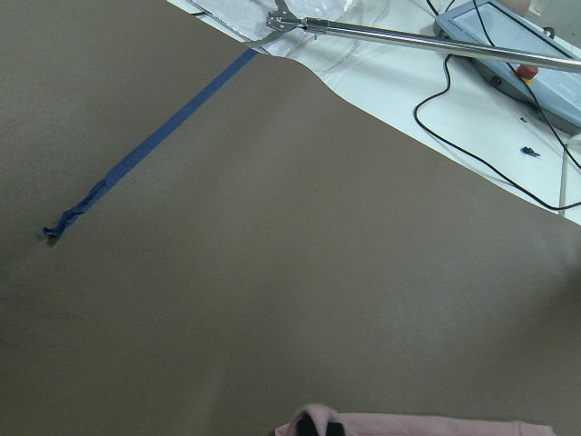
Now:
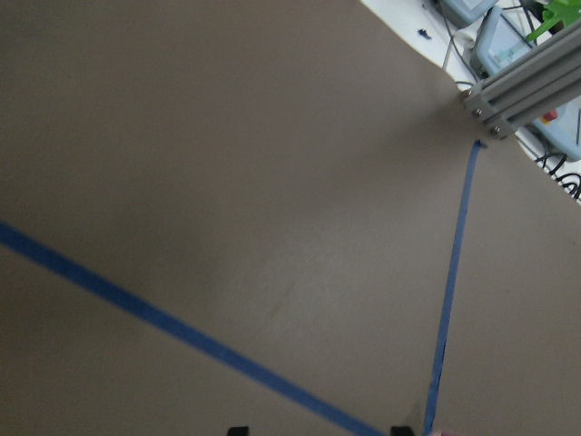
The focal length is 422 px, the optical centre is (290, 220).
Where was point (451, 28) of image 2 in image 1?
[562, 136]
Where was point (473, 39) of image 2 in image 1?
out of view
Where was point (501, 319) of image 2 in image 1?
out of view
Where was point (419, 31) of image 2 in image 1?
[524, 149]
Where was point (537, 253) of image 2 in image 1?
out of view
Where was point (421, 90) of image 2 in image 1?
[545, 255]
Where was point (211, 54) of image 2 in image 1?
[266, 281]
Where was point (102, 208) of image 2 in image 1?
out of view
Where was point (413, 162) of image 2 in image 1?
[554, 371]
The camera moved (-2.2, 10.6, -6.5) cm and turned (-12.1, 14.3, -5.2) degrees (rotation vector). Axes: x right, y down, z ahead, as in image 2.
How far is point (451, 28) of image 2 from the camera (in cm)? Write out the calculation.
Match in image 1: (562, 136)
Lens distortion: small
With the camera's turn undone = (562, 136) rotated by (12.1, -14.3, 5.2) degrees = (451, 74)
Shift in y = 74 - 28 = 46 px
Pixels from centre = 74 - 220 = -146 px
Depth = (focal length * move down - pixels from centre * move ahead) / shift = (422 * 10.6 - (-146) * (-6.5)) / 46 = (4473.2 - 949) / 46 = 3524.2 / 46 = 76.6 cm
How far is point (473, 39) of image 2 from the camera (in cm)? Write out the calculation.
Match in image 1: out of view, so can't triangulate
Depth ≈ 78.6 cm
